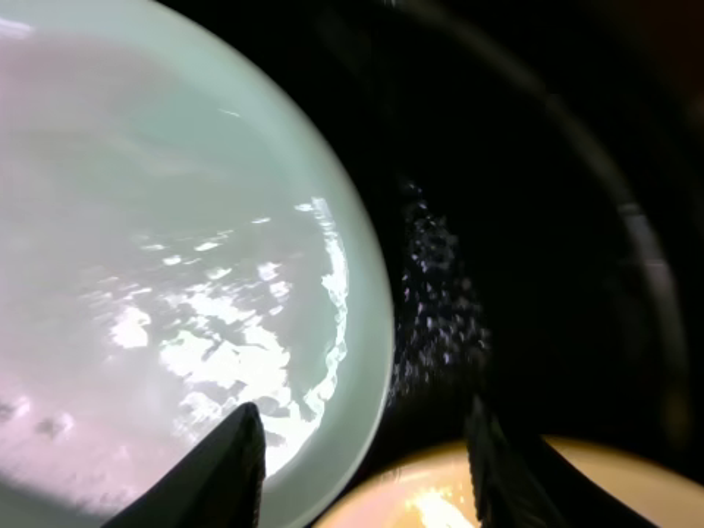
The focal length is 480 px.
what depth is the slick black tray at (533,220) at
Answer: around 150 mm
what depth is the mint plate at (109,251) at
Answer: around 155 mm
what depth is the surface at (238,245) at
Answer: around 153 mm
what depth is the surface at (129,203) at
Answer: around 150 mm
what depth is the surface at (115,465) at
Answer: around 182 mm
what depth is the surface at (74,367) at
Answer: around 169 mm
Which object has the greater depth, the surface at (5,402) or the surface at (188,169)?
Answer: the surface at (5,402)
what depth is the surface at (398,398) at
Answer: around 171 mm
